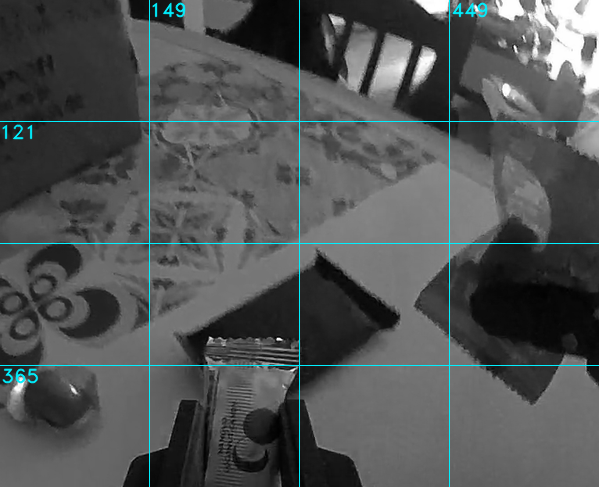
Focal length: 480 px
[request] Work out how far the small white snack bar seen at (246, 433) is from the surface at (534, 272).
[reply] 97 millimeters
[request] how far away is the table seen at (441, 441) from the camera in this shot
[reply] 180 millimeters
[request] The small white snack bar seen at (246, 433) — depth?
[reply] 112 millimeters
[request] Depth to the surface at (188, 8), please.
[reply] 2531 millimeters
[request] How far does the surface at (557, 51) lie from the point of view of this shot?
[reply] 1954 millimeters
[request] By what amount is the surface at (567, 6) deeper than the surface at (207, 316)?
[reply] 3057 millimeters
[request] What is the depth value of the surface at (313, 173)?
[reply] 322 millimeters
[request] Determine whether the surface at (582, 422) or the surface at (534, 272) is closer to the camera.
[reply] the surface at (534, 272)
